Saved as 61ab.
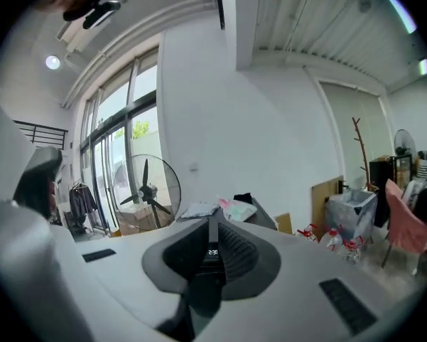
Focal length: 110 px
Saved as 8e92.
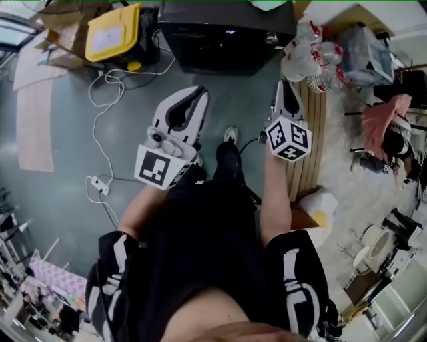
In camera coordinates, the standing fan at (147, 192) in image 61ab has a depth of 3.8 feet.
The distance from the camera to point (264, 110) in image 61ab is 4.2 feet.
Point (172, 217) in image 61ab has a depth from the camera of 4.0 feet.
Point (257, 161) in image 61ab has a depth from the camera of 4.4 feet.
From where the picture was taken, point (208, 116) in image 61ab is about 4.6 feet away.
